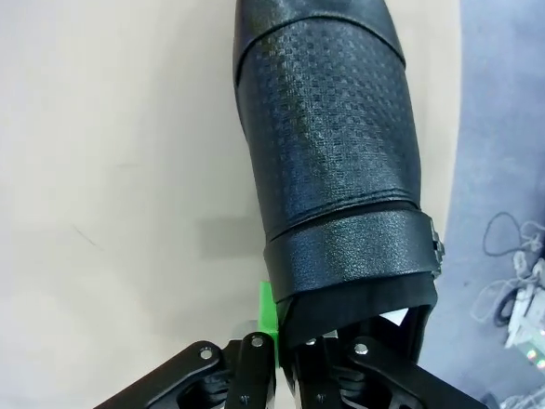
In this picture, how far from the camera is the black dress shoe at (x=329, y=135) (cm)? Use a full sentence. The black dress shoe at (x=329, y=135) has a depth from the camera of 10.4 cm.
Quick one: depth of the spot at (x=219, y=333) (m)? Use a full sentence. The distance between the lens and the spot at (x=219, y=333) is 0.239 m.
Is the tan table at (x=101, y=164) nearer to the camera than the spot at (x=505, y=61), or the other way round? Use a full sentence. Depth-wise, of the spot at (x=505, y=61) and the tan table at (x=101, y=164), the nearer is the tan table at (x=101, y=164).
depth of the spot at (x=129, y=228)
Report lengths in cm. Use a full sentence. The z-distance from the camera to the spot at (x=129, y=228) is 20.2 cm.
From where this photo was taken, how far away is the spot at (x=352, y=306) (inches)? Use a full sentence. From the viewpoint of this photo, the spot at (x=352, y=306) is 3.8 in away.
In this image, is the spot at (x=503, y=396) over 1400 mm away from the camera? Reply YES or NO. YES
